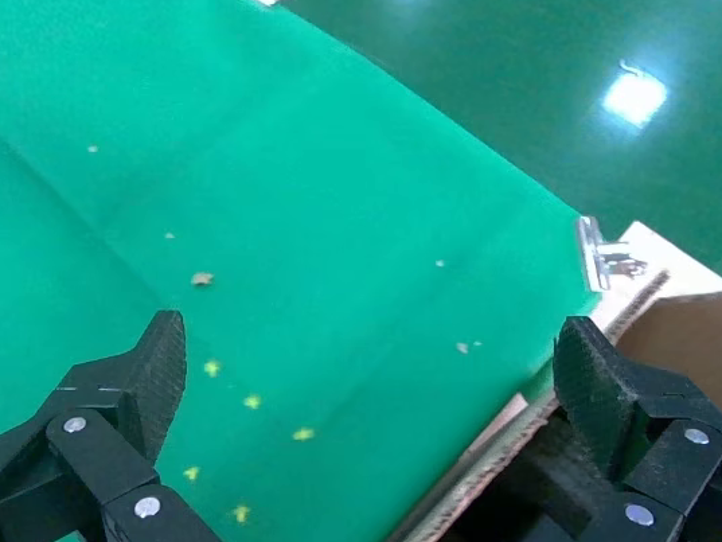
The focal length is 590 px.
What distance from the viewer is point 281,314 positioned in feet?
1.639

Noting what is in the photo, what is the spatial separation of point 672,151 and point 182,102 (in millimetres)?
470

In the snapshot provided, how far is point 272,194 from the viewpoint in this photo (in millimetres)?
548

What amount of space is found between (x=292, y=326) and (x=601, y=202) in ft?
0.956

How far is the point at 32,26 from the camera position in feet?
2.159

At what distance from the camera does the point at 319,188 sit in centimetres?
54.7

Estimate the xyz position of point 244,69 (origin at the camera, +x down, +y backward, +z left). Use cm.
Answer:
(-20.8, -61.2, 12.2)

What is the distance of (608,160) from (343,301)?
27.2cm

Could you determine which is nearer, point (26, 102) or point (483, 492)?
point (483, 492)

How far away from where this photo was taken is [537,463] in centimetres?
42.3

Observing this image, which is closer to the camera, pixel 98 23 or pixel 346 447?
pixel 346 447

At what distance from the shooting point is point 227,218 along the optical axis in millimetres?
540

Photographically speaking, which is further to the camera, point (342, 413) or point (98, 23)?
point (98, 23)

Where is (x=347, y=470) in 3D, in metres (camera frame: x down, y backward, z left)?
(0.154, -0.446, 0.011)

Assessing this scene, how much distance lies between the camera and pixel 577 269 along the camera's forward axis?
50.3 cm

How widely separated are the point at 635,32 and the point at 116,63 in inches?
21.01

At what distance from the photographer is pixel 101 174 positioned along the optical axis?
570mm

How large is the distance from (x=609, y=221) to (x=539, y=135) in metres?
0.104

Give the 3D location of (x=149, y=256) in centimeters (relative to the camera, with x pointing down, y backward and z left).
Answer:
(-1.3, -52.9, 19.3)

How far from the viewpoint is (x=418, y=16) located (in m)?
0.629

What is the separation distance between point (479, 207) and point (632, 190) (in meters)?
0.135
